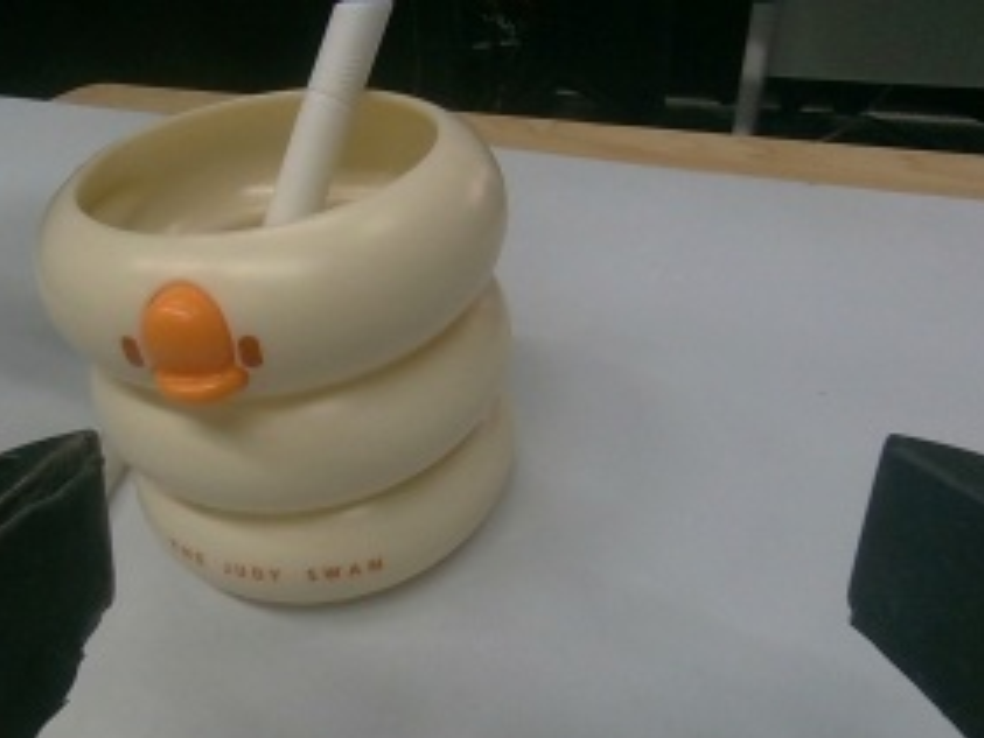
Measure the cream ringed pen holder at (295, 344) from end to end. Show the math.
True size ≈ 12.6 cm
Edges: (264, 96), (289, 599)
Size in the image = √((289 - 264)² + (599 - 96)²) = 504 px
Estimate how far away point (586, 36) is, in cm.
174.3
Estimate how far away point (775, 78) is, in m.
1.529
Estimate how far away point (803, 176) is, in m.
0.381
